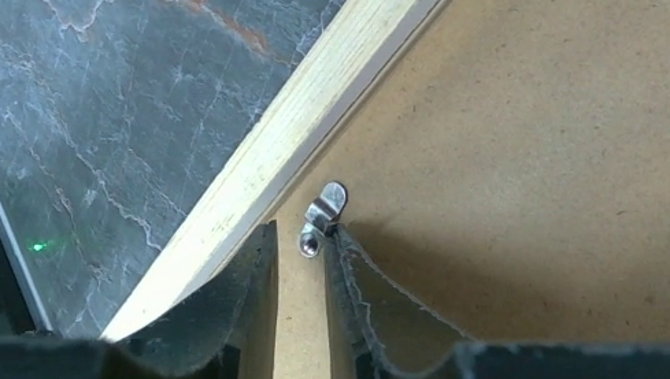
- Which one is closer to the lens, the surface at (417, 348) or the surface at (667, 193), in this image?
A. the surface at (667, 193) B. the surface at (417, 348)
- B. the surface at (417, 348)
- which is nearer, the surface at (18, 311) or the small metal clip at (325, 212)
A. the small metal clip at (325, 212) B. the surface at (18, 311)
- A. the small metal clip at (325, 212)
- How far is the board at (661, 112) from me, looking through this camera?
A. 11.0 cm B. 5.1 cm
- A. 11.0 cm
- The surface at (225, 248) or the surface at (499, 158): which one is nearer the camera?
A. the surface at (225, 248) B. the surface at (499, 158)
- B. the surface at (499, 158)
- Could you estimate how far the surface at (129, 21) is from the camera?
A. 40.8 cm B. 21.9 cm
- B. 21.9 cm
